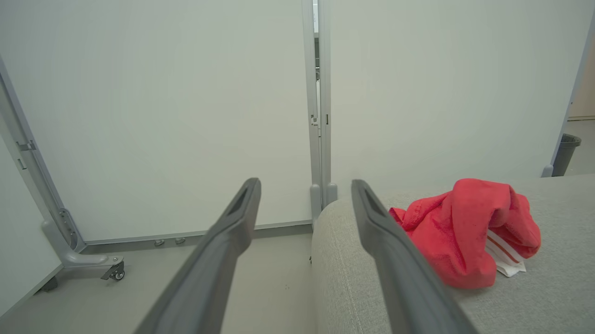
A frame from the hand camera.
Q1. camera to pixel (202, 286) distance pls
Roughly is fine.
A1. 6 centimetres.

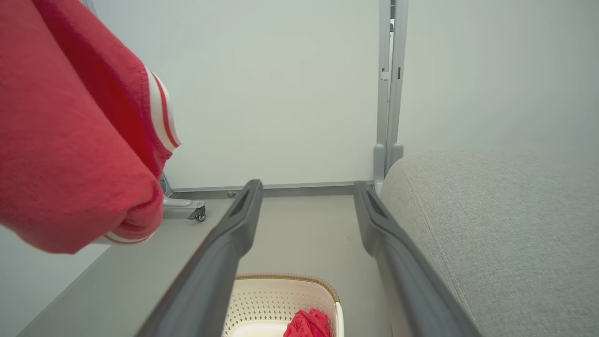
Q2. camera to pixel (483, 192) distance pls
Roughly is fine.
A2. 35 centimetres.

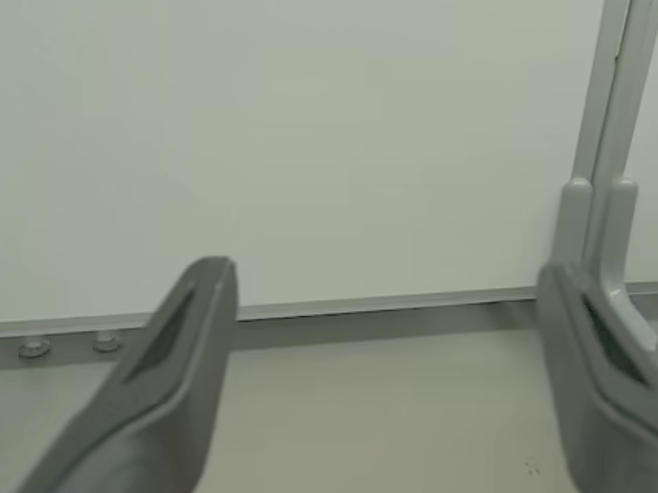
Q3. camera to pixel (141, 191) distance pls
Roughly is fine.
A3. 85 centimetres.

